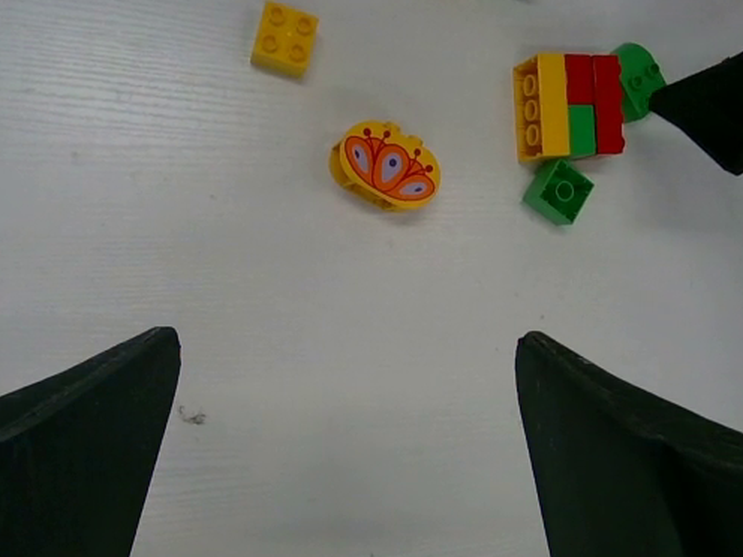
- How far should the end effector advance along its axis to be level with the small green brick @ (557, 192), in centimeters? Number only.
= 20.6
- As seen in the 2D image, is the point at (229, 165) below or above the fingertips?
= above
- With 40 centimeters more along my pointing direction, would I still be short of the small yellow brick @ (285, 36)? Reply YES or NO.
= NO
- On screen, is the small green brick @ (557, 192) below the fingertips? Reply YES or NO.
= NO
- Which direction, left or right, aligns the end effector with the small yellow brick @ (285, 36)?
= left
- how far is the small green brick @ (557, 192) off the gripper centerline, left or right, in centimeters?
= 13.3 right
